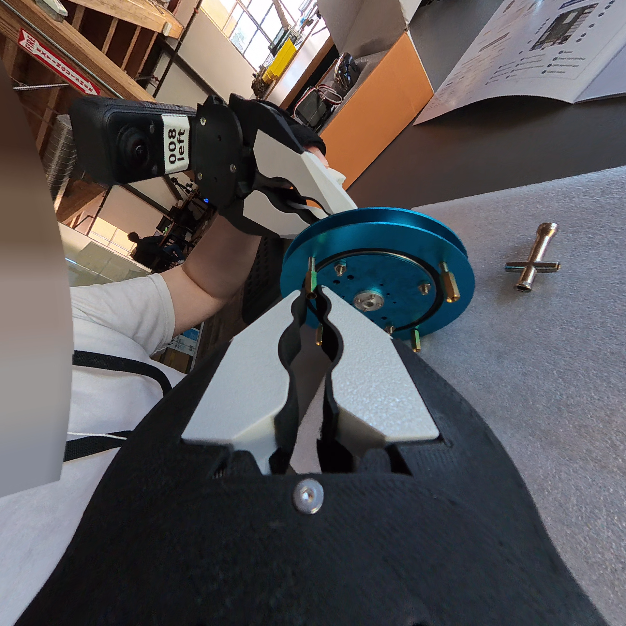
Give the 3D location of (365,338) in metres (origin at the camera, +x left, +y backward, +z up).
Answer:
(-0.019, -0.096, -0.010)

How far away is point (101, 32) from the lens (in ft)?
12.66

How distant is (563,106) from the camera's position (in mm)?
212

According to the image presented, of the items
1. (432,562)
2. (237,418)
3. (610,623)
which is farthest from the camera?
(610,623)

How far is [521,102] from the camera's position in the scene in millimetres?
246

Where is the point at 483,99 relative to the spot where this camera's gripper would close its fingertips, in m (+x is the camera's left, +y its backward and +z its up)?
(-0.171, -0.107, 0.199)

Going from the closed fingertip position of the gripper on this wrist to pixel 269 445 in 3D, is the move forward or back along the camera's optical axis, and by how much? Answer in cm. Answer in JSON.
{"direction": "back", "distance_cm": 8.2}

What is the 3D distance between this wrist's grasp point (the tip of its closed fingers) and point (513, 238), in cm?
15.4

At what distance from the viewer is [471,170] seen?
0.25 meters

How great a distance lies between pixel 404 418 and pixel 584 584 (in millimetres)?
119

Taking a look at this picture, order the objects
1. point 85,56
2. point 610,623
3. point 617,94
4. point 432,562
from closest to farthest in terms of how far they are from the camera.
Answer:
point 432,562 < point 610,623 < point 617,94 < point 85,56

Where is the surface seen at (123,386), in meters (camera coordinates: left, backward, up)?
(0.225, -0.312, -0.087)

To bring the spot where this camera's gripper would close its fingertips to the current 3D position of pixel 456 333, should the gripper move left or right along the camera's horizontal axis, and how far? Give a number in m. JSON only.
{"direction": "right", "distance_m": 0.102}

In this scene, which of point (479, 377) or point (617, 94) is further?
point (617, 94)

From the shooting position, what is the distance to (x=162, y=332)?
434 mm

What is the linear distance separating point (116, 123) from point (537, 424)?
0.28 meters

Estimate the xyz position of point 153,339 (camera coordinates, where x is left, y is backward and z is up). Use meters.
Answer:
(0.258, -0.426, -0.043)

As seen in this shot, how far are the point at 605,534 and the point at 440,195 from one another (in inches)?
10.33

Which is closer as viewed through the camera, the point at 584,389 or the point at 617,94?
the point at 584,389

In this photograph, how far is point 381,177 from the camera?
0.37m

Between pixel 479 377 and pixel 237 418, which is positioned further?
pixel 479 377

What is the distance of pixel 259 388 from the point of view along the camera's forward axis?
7.7 centimetres

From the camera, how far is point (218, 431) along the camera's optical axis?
0.216 feet

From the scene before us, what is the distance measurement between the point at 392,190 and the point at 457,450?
1.103 ft

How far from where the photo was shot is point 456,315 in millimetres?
169

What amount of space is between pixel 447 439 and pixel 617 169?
21.8cm

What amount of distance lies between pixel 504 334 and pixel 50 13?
3.18 m
